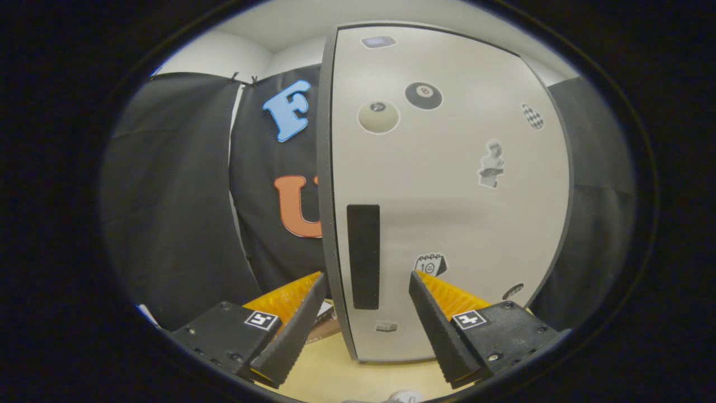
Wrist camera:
The image puts the shoe cabinet door at (447, 196) at a depth of 0.18m.
Comparing the point at (419, 190) with the point at (300, 244), the nearer to the camera is the point at (419, 190).
The point at (297, 212) is farther from the camera than the point at (403, 157) by 0.59m.
In this image, the depth of the point at (469, 123) is roughly 0.17m.
